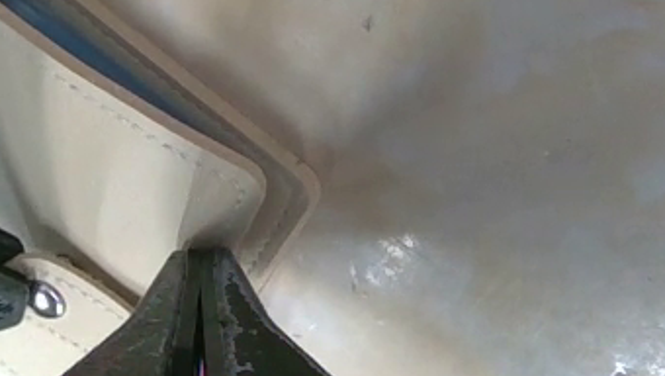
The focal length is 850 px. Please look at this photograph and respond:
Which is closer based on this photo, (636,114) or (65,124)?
(636,114)

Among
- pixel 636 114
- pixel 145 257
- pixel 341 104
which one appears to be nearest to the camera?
pixel 636 114

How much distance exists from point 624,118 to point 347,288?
6.0 centimetres

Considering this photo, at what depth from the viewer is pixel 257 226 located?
0.470 feet

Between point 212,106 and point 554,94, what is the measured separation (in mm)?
55

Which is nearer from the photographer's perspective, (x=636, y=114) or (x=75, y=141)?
(x=636, y=114)

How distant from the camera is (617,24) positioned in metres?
0.101

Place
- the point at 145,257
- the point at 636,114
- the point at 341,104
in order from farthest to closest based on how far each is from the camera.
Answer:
the point at 145,257 > the point at 341,104 > the point at 636,114

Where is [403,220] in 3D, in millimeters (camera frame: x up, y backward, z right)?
(-5, -134, 11)

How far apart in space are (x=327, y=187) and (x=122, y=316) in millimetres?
51

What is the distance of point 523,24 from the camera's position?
107 millimetres

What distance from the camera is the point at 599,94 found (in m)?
0.107

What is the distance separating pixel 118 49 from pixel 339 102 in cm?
4.1

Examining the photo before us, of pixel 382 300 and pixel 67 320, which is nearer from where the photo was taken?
pixel 382 300

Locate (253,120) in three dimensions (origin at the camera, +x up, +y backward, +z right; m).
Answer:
(0.011, -0.139, -0.013)

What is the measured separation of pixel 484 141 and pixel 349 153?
2.2cm

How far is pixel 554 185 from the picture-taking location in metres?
0.117

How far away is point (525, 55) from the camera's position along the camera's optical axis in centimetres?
10.9

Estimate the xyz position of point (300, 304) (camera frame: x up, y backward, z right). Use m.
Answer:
(-0.021, -0.158, -0.006)

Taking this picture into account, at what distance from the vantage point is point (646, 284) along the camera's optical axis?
0.119 m

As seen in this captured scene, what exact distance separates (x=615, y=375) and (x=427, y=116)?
47mm

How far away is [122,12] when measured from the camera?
140mm

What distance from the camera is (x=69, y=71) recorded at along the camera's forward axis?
13.3 centimetres
